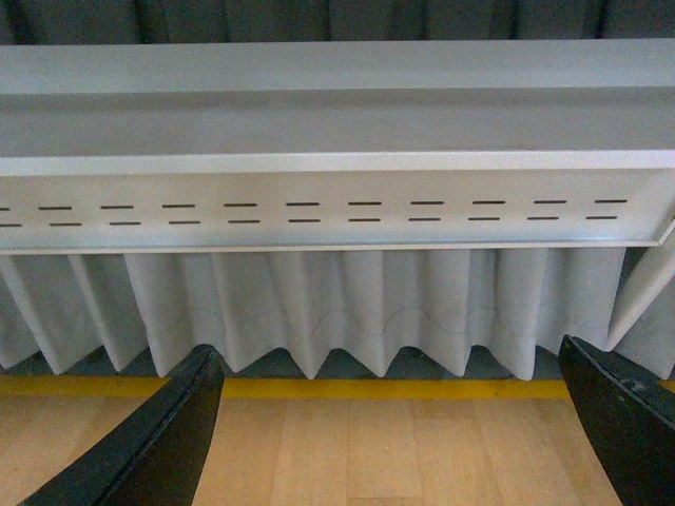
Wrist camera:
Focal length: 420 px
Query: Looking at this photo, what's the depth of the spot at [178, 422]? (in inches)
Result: 3.1 in
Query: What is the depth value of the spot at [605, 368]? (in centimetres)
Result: 8.3 cm
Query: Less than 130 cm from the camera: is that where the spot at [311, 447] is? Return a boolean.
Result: true
